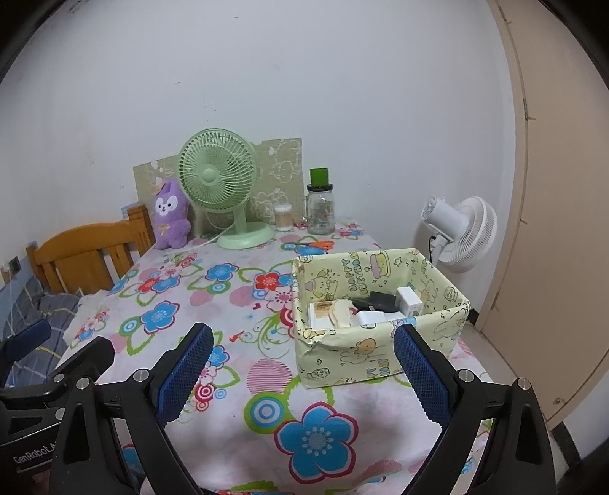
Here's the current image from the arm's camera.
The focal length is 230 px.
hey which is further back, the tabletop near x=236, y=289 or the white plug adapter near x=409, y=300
The tabletop
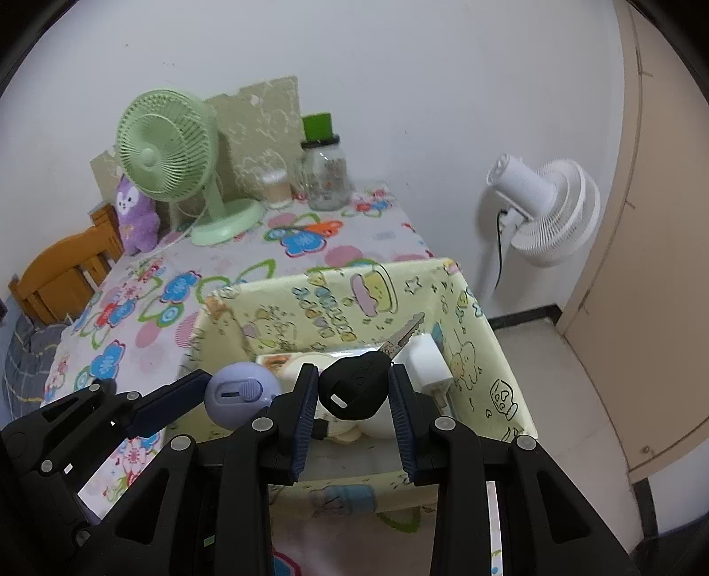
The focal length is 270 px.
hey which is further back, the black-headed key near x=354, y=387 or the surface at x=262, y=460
The black-headed key near x=354, y=387
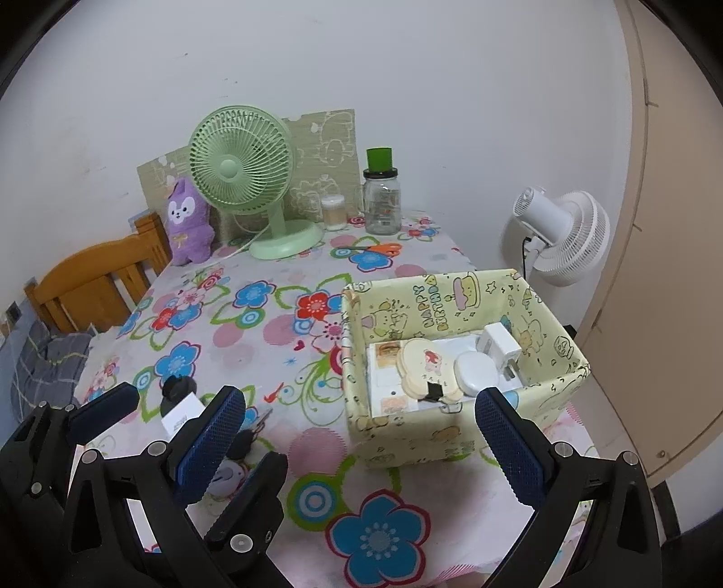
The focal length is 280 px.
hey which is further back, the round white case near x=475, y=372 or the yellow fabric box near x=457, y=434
The round white case
